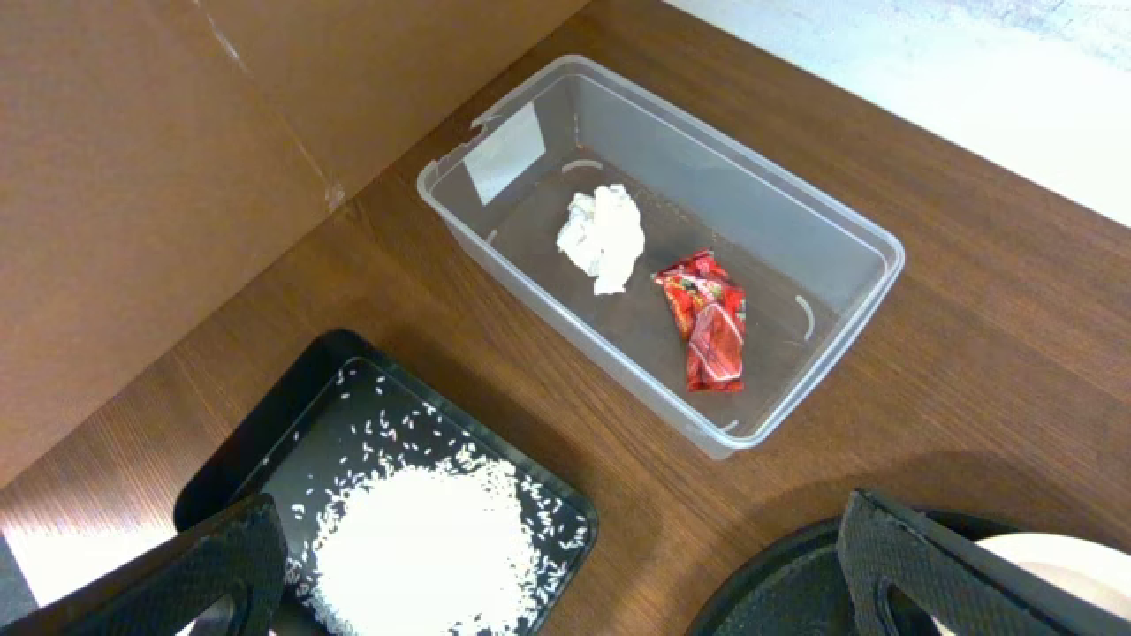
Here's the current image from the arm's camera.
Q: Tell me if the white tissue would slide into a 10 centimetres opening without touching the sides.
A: yes
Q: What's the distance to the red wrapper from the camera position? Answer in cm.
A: 43.5
